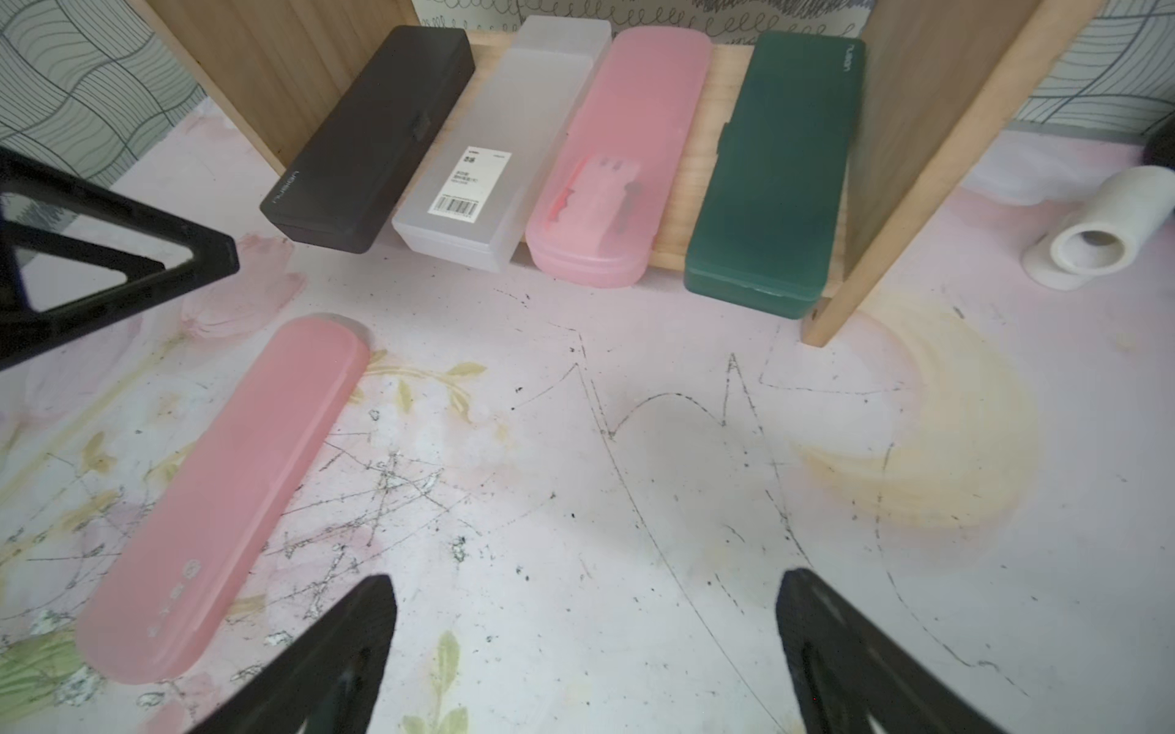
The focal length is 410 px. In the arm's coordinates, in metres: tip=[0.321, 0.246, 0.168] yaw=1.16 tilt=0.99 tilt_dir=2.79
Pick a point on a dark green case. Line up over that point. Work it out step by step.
Dark green case: pixel (760, 246)
Going straight down, the gripper lands at: (607, 607)
Offset right in the picture: about 0.085 m
Offset up in the picture: about 0.150 m
Picture right, in the arm's axes = (cos(yaw), sin(yaw)) = (cos(1.16), sin(1.16)) = (0.399, 0.917)
Picture up, in the arm's axes = (-sin(yaw), cos(yaw)) = (-0.917, 0.399)
Move = offset right * picture right + offset up * picture up = 0.085 * (0.399, 0.917) + 0.150 * (-0.917, 0.399) = (-0.104, 0.138) m
Target = tip + move = (0.321, 0.246) + (-0.104, 0.138) = (0.217, 0.384) m
Distance to move = sqrt((-0.104)^2 + 0.138^2) = 0.173 m
Already lined up (within 0.02 m)? 0.173 >= 0.02, so no
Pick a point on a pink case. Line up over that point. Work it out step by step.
Pink case: pixel (156, 607)
Going straight down, the gripper lands at: (607, 607)
Offset right in the picture: about -0.256 m
Offset up in the picture: about -0.003 m
Picture right, in the arm's axes = (cos(yaw), sin(yaw)) = (cos(1.16), sin(1.16)) = (0.399, 0.917)
Picture up, in the arm's axes = (-sin(yaw), cos(yaw)) = (-0.917, 0.399)
Move = offset right * picture right + offset up * picture up = -0.256 * (0.399, 0.917) + (-0.003) * (-0.917, 0.399) = (-0.099, -0.236) m
Target = tip + move = (0.321, 0.246) + (-0.099, -0.236) = (0.222, 0.010) m
Distance to move = sqrt((-0.099)^2 + (-0.236)^2) = 0.256 m
Already lined up (within 0.02 m)? 0.256 >= 0.02, so no
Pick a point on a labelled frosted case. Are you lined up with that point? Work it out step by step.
Labelled frosted case: pixel (459, 220)
Going straight down, the gripper lands at: (607, 607)
Offset right in the picture: about -0.079 m
Offset up in the picture: about 0.182 m
Picture right, in the arm's axes = (cos(yaw), sin(yaw)) = (cos(1.16), sin(1.16)) = (0.399, 0.917)
Picture up, in the arm's axes = (-sin(yaw), cos(yaw)) = (-0.917, 0.399)
Move = offset right * picture right + offset up * picture up = -0.079 * (0.399, 0.917) + 0.182 * (-0.917, 0.399) = (-0.198, 0.000) m
Target = tip + move = (0.321, 0.246) + (-0.198, 0.000) = (0.123, 0.246) m
Distance to move = sqrt((-0.198)^2 + 0.000^2) = 0.198 m
Lined up (within 0.02 m)? 0.198 >= 0.02, so no
